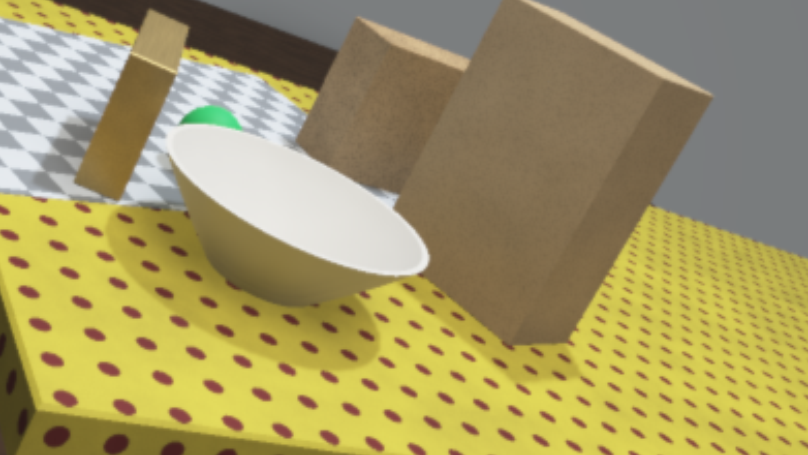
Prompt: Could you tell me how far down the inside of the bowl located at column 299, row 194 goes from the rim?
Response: Approximately 1.7 in

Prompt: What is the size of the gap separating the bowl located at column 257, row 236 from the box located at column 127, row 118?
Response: Approximately 0.3 in

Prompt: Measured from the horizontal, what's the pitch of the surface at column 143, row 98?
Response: Approximately 90 deg

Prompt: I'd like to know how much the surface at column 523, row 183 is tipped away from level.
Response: Approximately 90 deg

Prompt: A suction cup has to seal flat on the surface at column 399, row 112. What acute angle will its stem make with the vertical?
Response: Approximately 90 deg

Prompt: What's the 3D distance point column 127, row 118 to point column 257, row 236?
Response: Approximately 4.4 in

